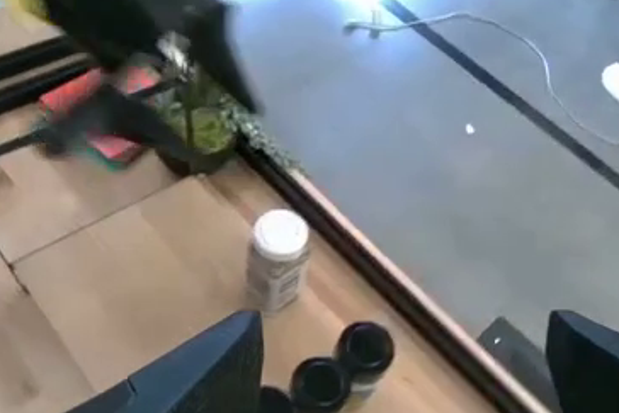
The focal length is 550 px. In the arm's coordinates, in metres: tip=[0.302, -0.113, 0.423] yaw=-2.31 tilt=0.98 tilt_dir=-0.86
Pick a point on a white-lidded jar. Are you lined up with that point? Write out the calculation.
White-lidded jar: pixel (281, 257)
Where the gripper would land if it went straight down: below the image
Offset right in the image ≈ -0.023 m
Offset up in the image ≈ 0.198 m
Image right, in the arm's axes = (cos(yaw), sin(yaw)) = (cos(-2.31), sin(-2.31)) = (-0.674, -0.739)
Image up, in the arm's axes = (-sin(yaw), cos(yaw)) = (0.739, -0.674)
Move = offset right × image right + offset up × image up = -0.023 × (-0.674, -0.739) + 0.198 × (0.739, -0.674) = (0.162, -0.116) m
Target = tip + move = (0.302, -0.113) + (0.162, -0.116) = (0.464, -0.229) m
Length of the move = √(0.162² + (-0.116)²) = 0.199 m
Lined up (within 0.02 m)? 0.199 ≥ 0.02, so no
